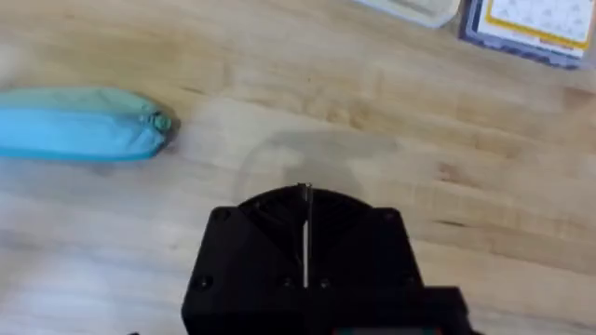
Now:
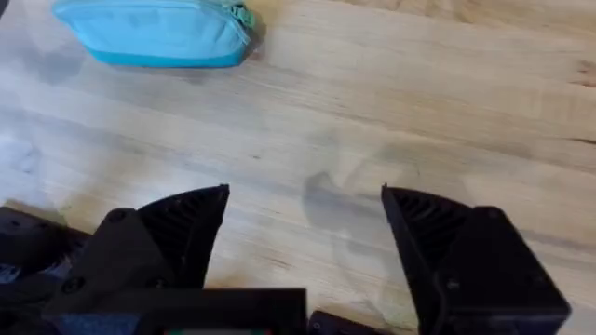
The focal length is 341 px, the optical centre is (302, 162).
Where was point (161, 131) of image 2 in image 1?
[63, 224]
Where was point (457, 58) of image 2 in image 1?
[352, 157]
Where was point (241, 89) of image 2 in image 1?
[155, 181]
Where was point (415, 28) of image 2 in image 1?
[318, 130]
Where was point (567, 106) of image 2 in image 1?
[432, 197]
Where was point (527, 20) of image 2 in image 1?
[403, 129]
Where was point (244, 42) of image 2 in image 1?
[159, 142]
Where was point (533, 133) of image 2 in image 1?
[409, 218]
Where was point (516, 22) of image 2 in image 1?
[395, 130]
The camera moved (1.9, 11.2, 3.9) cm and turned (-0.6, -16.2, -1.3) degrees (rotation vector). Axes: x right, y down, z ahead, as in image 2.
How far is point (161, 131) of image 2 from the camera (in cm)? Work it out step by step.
Same point in image 1: (63, 224)
Lens distortion: small
Without the rotation = (63, 224) rotated by (0.6, 16.2, 1.3) degrees = (185, 208)
Parallax in y = 208 - 131 = 77 px
Pixels from centre = 208 - 162 = 46 px
Depth = (focal length * move down - pixels from centre * move ahead) / parallax = (341 * 11.2 - 46 * 3.9) / 77 = (3819.2 - 179.4) / 77 = 3639.8 / 77 = 47.3 cm
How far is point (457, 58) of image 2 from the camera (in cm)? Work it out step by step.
Same point in image 1: (352, 157)
Lens distortion: small
Without the rotation = (352, 157) rotated by (0.6, 16.2, 1.3) degrees = (458, 155)
Parallax in y = 155 - 58 = 97 px
Pixels from centre = 155 - 162 = -7 px
Depth = (focal length * move down - pixels from centre * move ahead) / parallax = (341 * 11.2 - (-7) * 3.9) / 97 = (3819.2 - (-27.3)) / 97 = 3846.5 / 97 = 39.7 cm
